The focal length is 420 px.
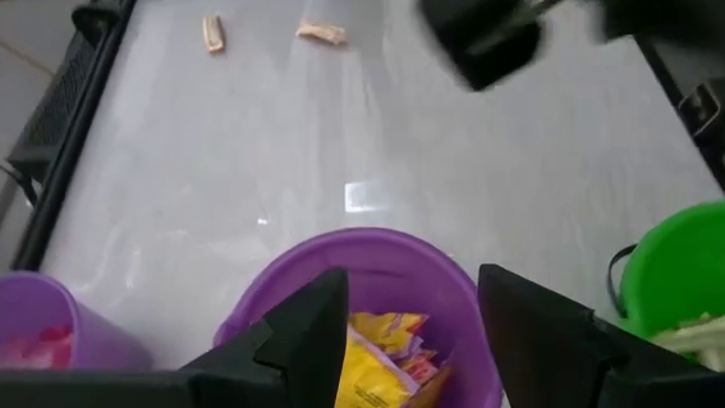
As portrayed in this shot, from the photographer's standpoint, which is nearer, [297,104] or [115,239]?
[115,239]

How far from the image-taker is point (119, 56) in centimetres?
63.9

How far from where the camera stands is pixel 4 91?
2.059 m

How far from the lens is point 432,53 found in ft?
1.789

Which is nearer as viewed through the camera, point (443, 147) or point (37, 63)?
point (443, 147)

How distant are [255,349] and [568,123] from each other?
47.4 cm

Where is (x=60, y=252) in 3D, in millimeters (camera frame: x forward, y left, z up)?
(469, 338, -55)

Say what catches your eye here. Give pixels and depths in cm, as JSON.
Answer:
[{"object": "yellow-filled purple bucket", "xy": [379, 283], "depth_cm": 31.1}]

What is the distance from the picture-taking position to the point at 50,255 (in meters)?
0.468

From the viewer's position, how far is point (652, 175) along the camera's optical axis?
0.406 metres

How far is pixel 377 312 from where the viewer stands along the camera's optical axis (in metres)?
0.329

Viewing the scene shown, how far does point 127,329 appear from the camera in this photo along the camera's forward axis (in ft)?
1.346

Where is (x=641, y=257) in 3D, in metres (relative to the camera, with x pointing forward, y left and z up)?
(0.236, -0.164, -0.032)

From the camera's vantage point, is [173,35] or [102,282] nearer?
[102,282]

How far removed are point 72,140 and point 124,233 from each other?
0.171 metres

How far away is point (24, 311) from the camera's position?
1.151 feet

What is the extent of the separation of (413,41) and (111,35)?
465 mm

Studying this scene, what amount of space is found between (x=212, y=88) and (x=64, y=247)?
0.264 meters
